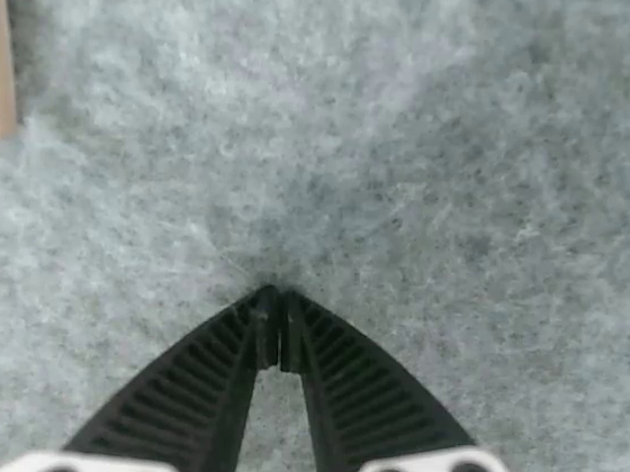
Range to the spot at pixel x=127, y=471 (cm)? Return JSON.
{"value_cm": 7}
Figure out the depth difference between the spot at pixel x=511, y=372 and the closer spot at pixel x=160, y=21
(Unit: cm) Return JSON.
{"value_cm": 3}
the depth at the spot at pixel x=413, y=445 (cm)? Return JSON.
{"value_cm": 8}
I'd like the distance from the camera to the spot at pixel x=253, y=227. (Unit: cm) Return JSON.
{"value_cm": 11}
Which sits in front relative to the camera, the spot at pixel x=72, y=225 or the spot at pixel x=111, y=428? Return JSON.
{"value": "spot at pixel x=111, y=428"}
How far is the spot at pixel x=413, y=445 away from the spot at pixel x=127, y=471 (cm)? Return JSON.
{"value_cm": 4}
